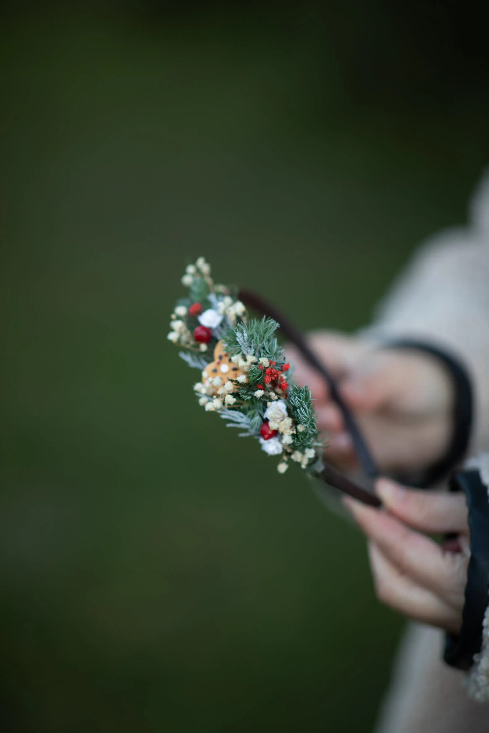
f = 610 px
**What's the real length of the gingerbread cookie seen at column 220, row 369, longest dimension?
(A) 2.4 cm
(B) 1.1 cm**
A

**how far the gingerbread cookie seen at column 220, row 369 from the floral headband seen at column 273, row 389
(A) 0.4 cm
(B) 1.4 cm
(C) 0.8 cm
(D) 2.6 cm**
D

